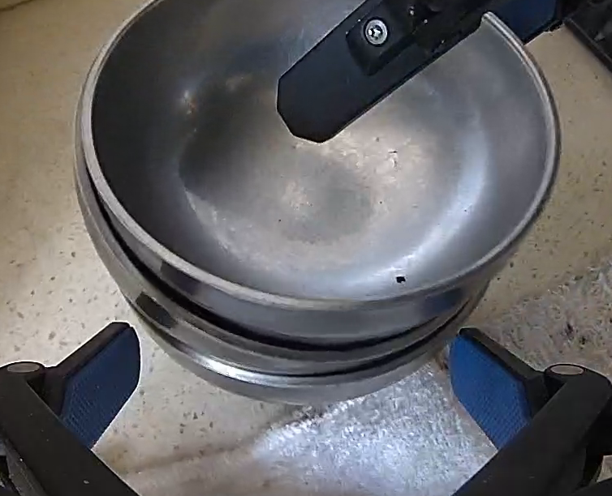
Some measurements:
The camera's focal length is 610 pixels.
1. Depth of the spot at (31, 180) from the viewer, in centimetres?
23.3 cm
2. Is the separation between the spot at (0, 387) and the camera under 4 cm?
no
3. Report the depth value at the spot at (432, 453). Measure in centimetres.
16.2 cm
4. Work out how far the spot at (592, 343) is from the spot at (31, 180). Measure in centimetres.
22.7 cm
